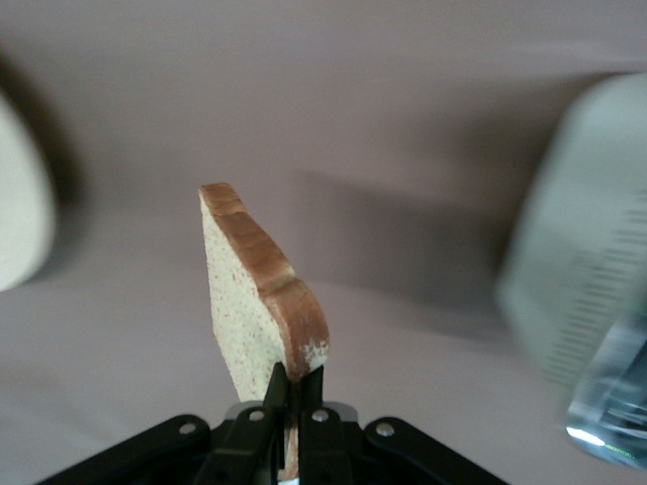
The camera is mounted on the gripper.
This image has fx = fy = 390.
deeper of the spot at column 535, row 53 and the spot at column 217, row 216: the spot at column 535, row 53
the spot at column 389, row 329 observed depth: 47cm
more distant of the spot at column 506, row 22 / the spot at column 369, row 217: the spot at column 369, row 217
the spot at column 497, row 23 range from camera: 31cm
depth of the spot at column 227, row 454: 9cm
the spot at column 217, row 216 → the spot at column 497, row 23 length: 28cm
